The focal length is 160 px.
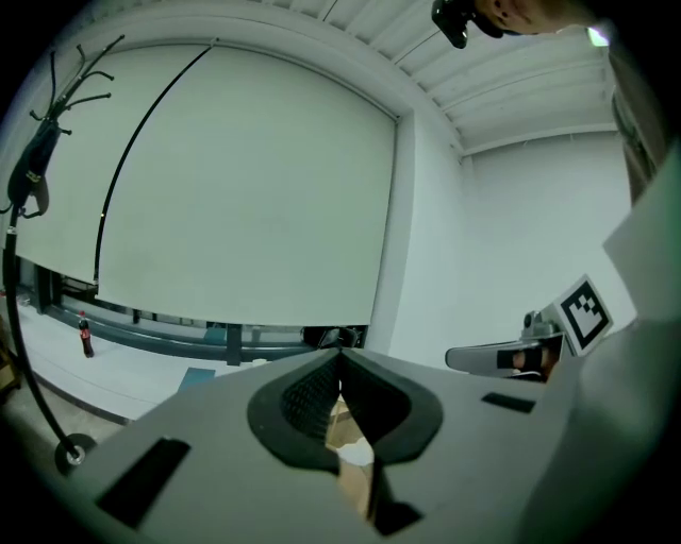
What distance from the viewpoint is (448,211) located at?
1.290 metres

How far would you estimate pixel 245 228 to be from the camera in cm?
70.8

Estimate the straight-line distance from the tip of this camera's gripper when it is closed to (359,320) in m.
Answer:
1.034

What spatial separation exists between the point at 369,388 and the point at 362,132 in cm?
145.2

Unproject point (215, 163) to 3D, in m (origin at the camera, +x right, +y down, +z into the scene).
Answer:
(-0.619, -0.538, 0.590)

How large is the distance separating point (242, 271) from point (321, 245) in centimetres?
44.9

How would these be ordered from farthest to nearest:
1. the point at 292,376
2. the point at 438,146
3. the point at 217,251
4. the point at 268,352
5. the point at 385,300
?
the point at 438,146 > the point at 385,300 > the point at 268,352 > the point at 217,251 > the point at 292,376

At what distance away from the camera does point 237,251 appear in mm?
700

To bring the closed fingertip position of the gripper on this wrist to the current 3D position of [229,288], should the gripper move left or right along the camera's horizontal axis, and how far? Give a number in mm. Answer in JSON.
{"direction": "left", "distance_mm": 545}

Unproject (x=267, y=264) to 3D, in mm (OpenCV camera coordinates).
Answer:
(-367, -35, 775)

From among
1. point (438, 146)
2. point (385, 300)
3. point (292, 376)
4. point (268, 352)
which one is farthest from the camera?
point (438, 146)

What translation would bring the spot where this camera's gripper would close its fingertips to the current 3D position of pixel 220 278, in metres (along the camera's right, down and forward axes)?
(-0.577, -0.015, 0.557)

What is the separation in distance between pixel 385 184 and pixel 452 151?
124.8 centimetres

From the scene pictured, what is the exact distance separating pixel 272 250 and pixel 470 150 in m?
2.400

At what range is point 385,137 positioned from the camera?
1109 millimetres

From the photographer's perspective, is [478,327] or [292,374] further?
[478,327]

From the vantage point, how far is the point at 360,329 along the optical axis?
1191mm

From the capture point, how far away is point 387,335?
1031 mm

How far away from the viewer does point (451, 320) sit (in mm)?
1467

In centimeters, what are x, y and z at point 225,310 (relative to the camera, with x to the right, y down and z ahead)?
(-56.4, 19.7, 68.2)

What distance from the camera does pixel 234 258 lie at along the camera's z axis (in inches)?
27.34

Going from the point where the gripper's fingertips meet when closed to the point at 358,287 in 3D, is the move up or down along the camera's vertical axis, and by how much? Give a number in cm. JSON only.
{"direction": "down", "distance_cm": 5.8}

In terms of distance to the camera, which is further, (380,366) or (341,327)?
(341,327)

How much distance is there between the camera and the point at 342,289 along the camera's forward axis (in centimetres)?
100.7

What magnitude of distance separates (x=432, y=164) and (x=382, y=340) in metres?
1.521

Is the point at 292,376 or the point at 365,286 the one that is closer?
the point at 292,376

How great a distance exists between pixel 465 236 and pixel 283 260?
186.6 centimetres
